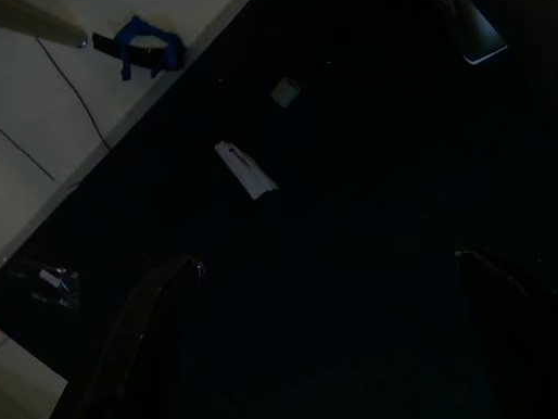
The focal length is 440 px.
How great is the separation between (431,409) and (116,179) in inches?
20.04

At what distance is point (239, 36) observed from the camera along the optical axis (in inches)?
17.50

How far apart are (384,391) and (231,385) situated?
0.700 ft

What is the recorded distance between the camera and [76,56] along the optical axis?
1.591ft

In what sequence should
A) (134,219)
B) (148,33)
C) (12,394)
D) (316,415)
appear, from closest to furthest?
(148,33)
(134,219)
(316,415)
(12,394)

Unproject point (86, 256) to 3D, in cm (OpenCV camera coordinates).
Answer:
(-25.5, 6.3, 59.2)

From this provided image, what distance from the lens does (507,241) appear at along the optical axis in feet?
1.583

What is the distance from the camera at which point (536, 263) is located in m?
0.487

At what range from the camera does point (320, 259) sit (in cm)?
52.9

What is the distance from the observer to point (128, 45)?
0.467 metres

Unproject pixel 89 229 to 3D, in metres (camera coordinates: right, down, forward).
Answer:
(-0.243, 0.026, 0.574)

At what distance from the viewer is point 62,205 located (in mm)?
566

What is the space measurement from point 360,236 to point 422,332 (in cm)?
15.4

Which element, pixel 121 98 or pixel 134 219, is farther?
pixel 134 219

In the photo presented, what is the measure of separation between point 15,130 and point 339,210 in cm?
39.9

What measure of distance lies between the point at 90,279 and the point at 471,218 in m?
0.490

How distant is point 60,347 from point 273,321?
0.342m

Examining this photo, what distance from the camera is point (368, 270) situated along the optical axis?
1.721 ft

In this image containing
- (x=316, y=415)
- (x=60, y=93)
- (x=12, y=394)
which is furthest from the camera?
(x=12, y=394)

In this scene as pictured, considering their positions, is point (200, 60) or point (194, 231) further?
point (194, 231)

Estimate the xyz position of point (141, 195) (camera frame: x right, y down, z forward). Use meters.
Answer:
(-0.166, -0.017, 0.539)

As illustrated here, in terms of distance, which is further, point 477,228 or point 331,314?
point 331,314

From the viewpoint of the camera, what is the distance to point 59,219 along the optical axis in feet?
1.892
